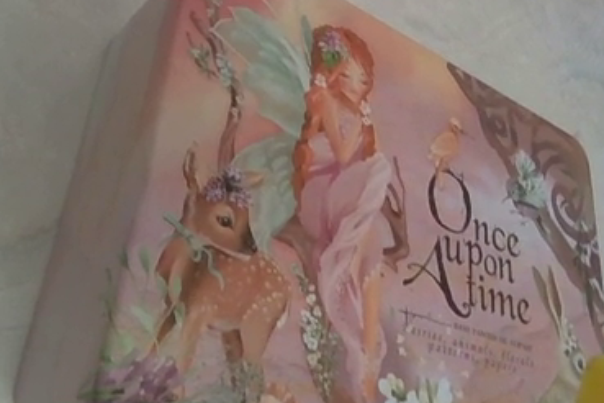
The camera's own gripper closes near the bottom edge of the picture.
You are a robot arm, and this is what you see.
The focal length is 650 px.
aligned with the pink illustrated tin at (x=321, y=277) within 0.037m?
No.
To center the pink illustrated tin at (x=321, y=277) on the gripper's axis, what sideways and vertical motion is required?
0.022m right, 0.060m down.
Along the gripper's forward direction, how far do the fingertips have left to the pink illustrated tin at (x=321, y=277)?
0.105m.
